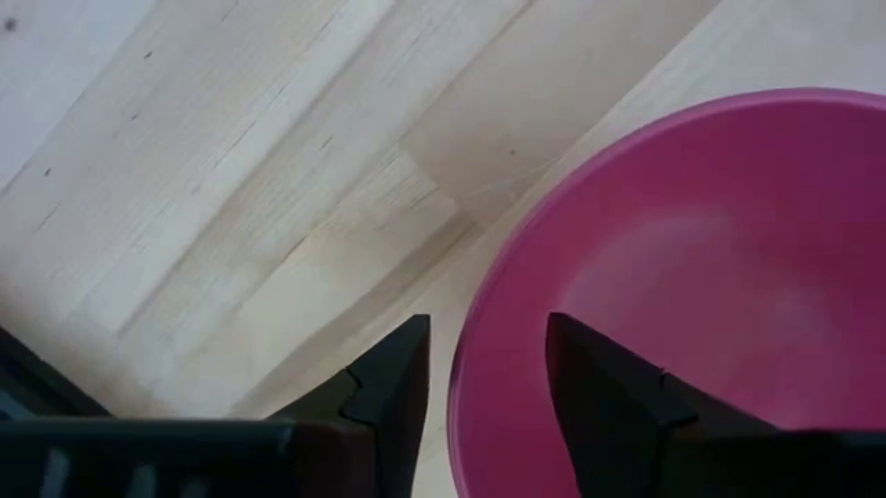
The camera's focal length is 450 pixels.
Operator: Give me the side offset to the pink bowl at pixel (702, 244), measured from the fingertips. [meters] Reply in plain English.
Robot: The lateral move that lines the hand up with the pink bowl at pixel (702, 244) is 0.074 m right.
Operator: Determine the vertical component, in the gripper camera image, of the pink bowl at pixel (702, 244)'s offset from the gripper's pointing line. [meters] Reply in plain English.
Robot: The up/down move of the end effector in its own frame that lines it up with the pink bowl at pixel (702, 244) is 0.008 m up.
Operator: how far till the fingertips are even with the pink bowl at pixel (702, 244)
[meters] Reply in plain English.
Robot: In the pointing direction, the distance still to close between the jaws and the pink bowl at pixel (702, 244) is 0.044 m.
